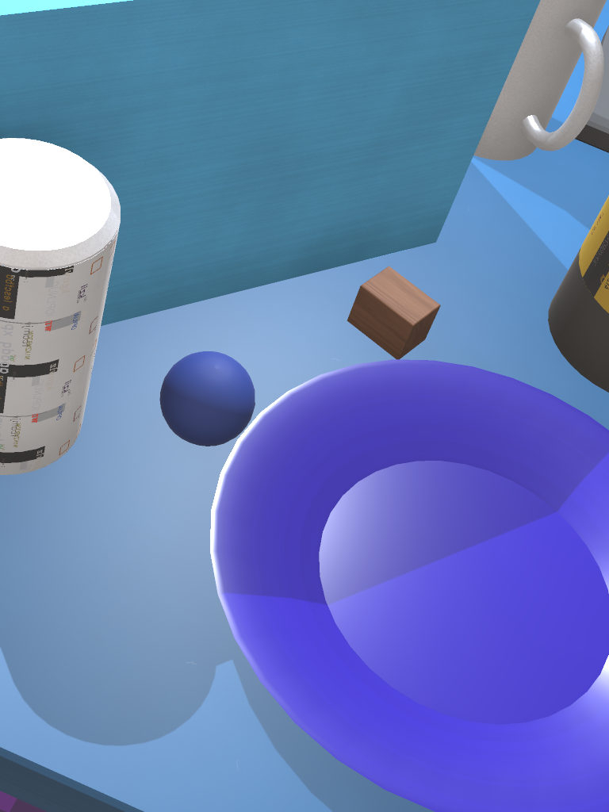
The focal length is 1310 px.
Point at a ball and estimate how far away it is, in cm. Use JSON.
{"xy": [207, 398], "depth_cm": 52.8}
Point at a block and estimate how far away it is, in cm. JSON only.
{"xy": [393, 312], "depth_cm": 60.6}
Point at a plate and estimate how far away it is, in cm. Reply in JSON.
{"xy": [428, 581], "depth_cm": 53.5}
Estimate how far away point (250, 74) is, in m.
0.52
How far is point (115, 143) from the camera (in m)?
0.51
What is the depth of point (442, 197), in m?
0.66
